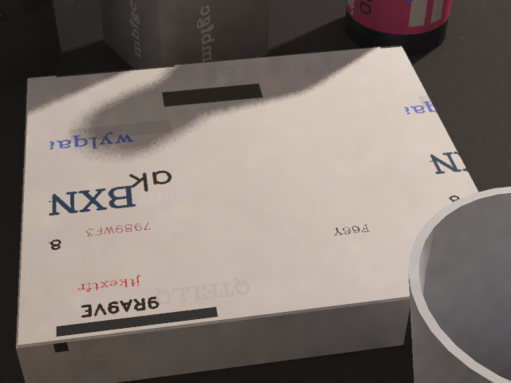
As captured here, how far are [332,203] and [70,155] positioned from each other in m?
0.12

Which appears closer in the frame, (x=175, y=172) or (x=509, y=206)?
(x=509, y=206)

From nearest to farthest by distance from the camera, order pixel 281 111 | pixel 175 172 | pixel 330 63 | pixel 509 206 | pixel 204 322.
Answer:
1. pixel 509 206
2. pixel 204 322
3. pixel 175 172
4. pixel 281 111
5. pixel 330 63

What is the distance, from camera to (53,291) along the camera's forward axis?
0.34 meters

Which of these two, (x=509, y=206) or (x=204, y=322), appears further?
(x=204, y=322)

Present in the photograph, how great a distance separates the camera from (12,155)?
0.45 m

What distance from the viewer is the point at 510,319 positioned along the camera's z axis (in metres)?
0.33

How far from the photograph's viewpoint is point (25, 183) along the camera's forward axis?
1.281 ft

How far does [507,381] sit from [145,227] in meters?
0.17

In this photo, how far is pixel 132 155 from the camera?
0.41 m

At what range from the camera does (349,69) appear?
1.500 ft

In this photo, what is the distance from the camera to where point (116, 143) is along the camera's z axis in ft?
1.35

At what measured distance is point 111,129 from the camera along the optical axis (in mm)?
419

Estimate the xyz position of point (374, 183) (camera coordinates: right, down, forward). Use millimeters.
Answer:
(52, -4, 391)

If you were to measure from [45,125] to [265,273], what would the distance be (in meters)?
0.14

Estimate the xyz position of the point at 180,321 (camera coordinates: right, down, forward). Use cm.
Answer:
(-2.8, 4.8, 33.3)

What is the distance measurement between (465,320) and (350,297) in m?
0.04

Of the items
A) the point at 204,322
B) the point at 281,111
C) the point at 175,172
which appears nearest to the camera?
the point at 204,322

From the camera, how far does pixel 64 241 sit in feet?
1.19

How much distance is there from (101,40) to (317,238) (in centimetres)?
23.0

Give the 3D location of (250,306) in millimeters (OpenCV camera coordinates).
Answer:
(-2, 43, 338)

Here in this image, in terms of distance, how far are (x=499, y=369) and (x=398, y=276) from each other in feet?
0.17
